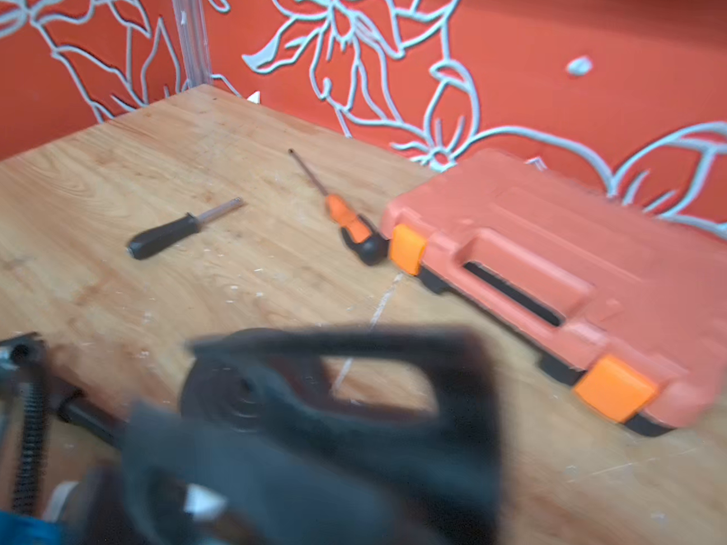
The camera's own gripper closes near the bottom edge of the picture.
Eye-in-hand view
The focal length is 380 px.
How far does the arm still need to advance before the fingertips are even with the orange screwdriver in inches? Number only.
12.0

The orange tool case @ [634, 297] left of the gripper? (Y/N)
N

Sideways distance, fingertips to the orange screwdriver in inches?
right by 2.0

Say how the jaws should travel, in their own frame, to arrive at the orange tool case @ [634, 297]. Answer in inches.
right by 9.7, down by 1.3, forward by 7.8

